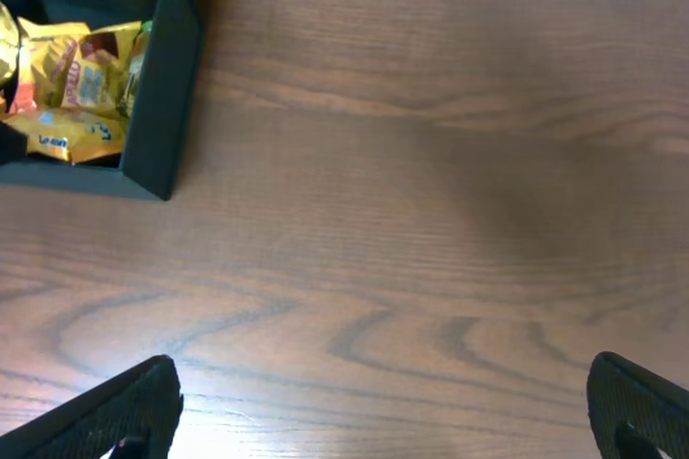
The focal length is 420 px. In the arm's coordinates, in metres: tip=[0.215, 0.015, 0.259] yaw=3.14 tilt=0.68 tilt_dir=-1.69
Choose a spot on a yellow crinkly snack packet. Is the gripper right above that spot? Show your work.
Yellow crinkly snack packet: at (78, 137)
Where the gripper would land: (347, 351)
Offset right in the image ≈ -0.196 m
Offset up in the image ≈ 0.148 m
Image right, in the arm's axes = (cos(yaw), sin(yaw)) = (cos(3.14), sin(3.14)) = (-1.000, 0.002)
Image up, in the arm's axes = (-sin(yaw), cos(yaw)) = (-0.002, -1.000)
Move = offset right × image right + offset up × image up = -0.196 × (-1.000, 0.002) + 0.148 × (-0.002, -1.000) = (0.196, -0.148) m
New position = tip + move = (0.215, 0.015) + (0.196, -0.148) = (0.411, -0.133) m
Length of the move = √(0.196² + (-0.148)²) = 0.246 m
Lined up (within 0.02 m)? 0.246 ≥ 0.02, so no
